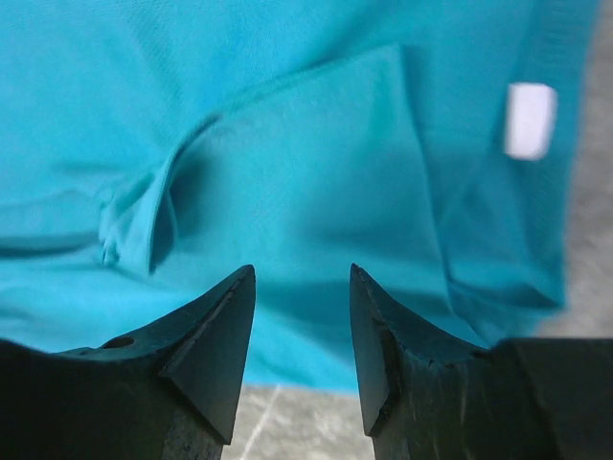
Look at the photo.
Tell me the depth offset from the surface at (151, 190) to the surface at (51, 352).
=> Approximately 8.3 cm.
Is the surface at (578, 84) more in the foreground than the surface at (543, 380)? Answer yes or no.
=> No.
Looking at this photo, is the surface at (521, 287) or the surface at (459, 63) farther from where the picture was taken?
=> It's the surface at (521, 287).
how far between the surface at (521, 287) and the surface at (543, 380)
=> Straight line: 16.1 cm.
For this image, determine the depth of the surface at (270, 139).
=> It's roughly 16.0 cm from the lens.
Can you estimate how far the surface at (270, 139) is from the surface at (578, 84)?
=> Somewhere around 11.8 cm.
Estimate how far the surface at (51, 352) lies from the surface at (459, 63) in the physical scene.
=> Close to 28.4 cm.
